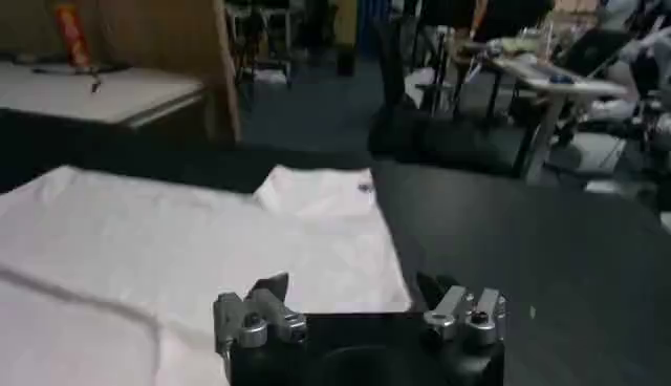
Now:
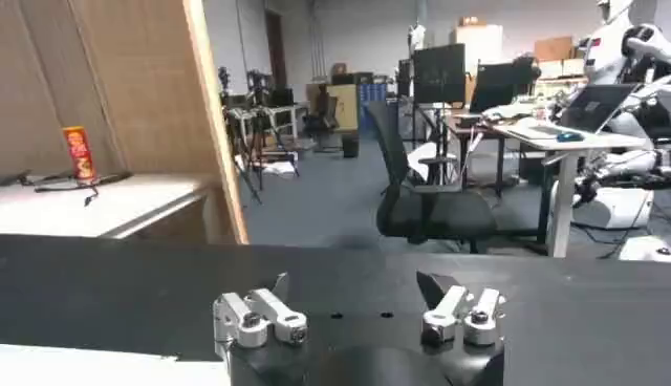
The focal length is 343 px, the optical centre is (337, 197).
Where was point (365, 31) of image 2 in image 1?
out of view
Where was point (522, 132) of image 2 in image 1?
[520, 69]
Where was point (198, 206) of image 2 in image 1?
[200, 106]
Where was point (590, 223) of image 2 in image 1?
[562, 165]
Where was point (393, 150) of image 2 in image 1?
[393, 73]
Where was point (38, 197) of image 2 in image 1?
[36, 78]
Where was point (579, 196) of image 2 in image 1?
[557, 138]
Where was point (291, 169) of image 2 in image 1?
[283, 80]
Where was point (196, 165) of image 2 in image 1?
[195, 64]
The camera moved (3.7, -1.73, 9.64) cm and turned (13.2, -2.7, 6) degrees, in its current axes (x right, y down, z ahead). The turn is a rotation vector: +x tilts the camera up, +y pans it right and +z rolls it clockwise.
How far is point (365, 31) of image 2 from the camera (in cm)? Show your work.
Match in image 1: out of view, so can't triangulate
Depth ≈ 695.2 cm
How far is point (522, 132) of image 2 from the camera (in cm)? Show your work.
Match in image 1: (520, 69)
Lens distortion: small
With the camera's turn undone = (520, 69) rotated by (-13.2, 2.7, -6) degrees = (519, 133)
Shift in x = 519 − 522 = -3 px, too small to triangulate
Depth ≈ 157.7 cm
